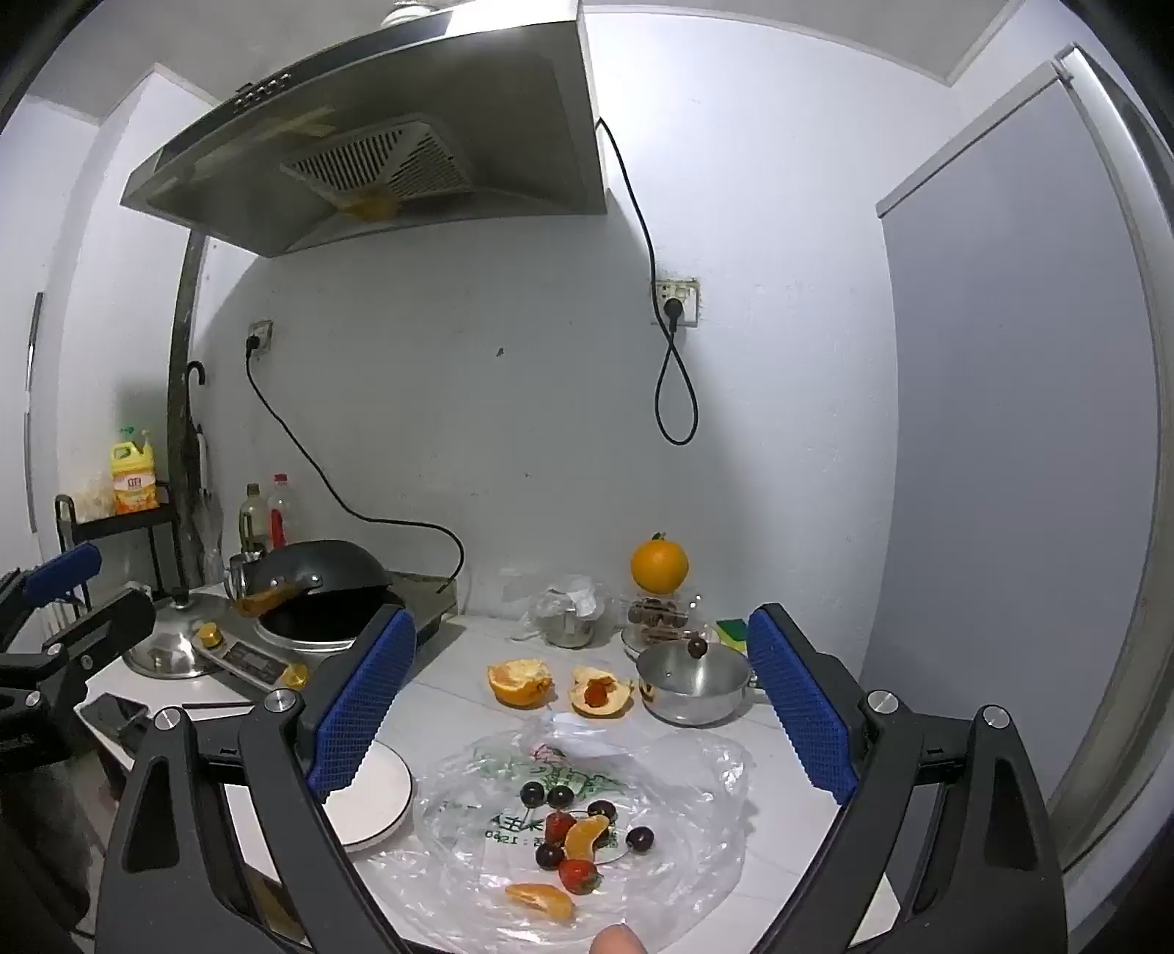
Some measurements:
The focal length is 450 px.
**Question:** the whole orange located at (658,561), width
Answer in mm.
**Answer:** 91 millimetres wide.

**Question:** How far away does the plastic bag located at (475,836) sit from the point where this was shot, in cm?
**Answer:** 33.6 centimetres, roughly.

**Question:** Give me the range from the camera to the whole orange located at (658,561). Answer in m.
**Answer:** 0.702 metres.

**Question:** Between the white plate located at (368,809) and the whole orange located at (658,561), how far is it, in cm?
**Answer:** 54.4 centimetres or so.

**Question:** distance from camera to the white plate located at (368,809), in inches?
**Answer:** The depth is 13.2 inches.

